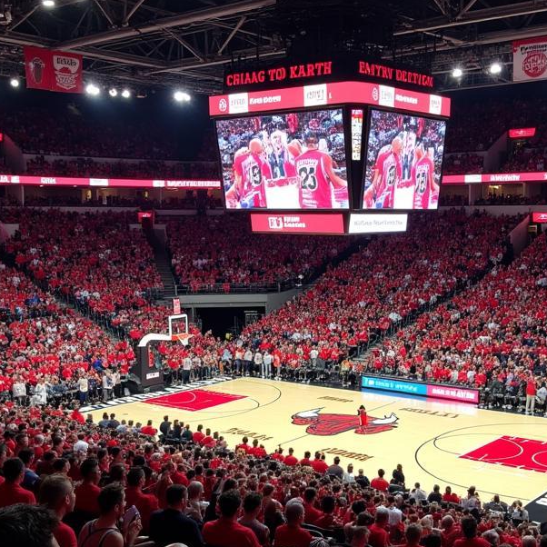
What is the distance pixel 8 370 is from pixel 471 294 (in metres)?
18.8

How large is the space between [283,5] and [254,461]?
42.2ft

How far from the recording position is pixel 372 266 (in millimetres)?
38301

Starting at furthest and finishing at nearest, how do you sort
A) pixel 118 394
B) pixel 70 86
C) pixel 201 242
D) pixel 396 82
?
pixel 201 242
pixel 118 394
pixel 70 86
pixel 396 82

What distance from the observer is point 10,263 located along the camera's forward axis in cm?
3842

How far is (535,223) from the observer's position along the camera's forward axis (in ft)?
123

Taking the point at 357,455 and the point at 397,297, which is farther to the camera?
the point at 397,297

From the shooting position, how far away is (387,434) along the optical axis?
2249cm

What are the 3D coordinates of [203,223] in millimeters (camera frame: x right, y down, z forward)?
(-4166, -2994, 45593)

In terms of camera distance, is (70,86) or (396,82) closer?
(396,82)

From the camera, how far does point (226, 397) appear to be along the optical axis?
2851 centimetres

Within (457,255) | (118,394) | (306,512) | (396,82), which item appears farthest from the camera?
(457,255)

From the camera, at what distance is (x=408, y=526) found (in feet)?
25.5

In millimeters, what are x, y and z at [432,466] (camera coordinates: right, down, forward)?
(4145, 5058, 19174)

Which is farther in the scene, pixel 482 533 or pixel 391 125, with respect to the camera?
pixel 391 125

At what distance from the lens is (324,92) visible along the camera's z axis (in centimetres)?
1904

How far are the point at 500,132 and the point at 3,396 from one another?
28.6m

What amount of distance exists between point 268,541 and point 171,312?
94.6ft

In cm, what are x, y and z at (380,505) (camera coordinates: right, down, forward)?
(155, 337, 1066)

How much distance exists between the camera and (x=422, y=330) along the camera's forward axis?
3089 cm

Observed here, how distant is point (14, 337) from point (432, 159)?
1773 centimetres

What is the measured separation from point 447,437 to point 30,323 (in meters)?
17.9

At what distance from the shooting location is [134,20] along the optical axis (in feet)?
86.0
